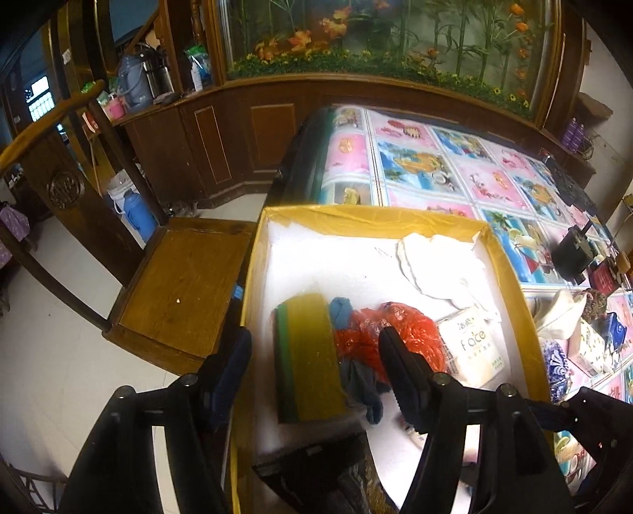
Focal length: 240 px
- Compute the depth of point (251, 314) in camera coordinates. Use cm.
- 15.5 centimetres from the camera.
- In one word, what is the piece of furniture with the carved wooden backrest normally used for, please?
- Sitting
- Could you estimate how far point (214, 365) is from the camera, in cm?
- It's about 8.3 centimetres away.
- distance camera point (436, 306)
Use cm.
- It's roughly 19.4 centimetres from the lens.
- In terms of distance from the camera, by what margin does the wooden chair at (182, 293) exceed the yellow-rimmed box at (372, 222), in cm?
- Approximately 31.2 centimetres.
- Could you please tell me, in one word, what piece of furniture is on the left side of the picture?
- Chair
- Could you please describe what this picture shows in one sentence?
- A black gripper reaches over a yellow-edged white box holding assorted items, with a wooden chair to the left and a table with a colourful patterned cover to the right.
